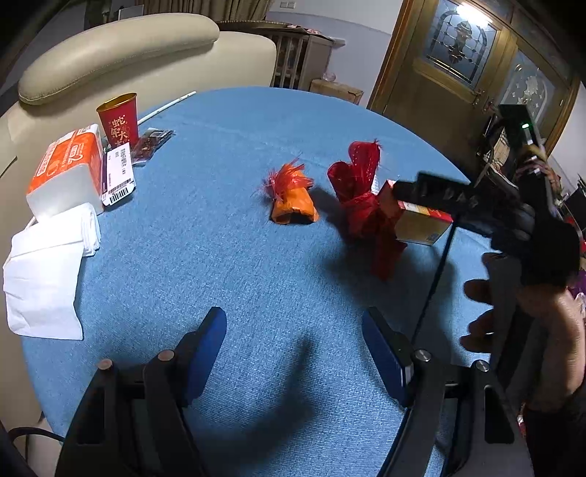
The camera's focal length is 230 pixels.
Question: I'd like to know the distance between the red wrapper at pixel <363, 198> and the barcoded white box at pixel <119, 173>.
[A] 0.45 meters [B] 0.27 meters [C] 0.73 meters
Answer: B

Question: What's the depth of the red wrapper at pixel <363, 198> in this frame?
[A] 0.31 meters [B] 0.20 meters
Answer: B

Question: I'm trying to figure out if the dark packet at pixel <152, 141> or the orange wrapper at pixel <293, 202> is closer to the camera. Which?
[A] the dark packet [B] the orange wrapper
Answer: B

Question: How far is the orange wrapper at pixel <293, 202> located from the red paper cup at pixel <119, 119>?
[A] 0.17 meters [B] 0.83 meters [C] 0.49 meters [D] 0.29 meters
Answer: D

Question: So how far away from us is point <345, 93> in this picture?
[A] 3.22 meters [B] 1.63 meters
Answer: B

Question: The red paper cup at pixel <119, 119> is less than 0.5 meters from camera, true?
[A] No [B] Yes
Answer: B

Question: Along the viewing direction, how far away is the barcoded white box at pixel <119, 173>?
[A] 0.20 meters [B] 0.40 meters
Answer: A

Question: Which is closest to the camera between point <436, 299> and point <356, 400>?
[A] point <436, 299> [B] point <356, 400>
Answer: B

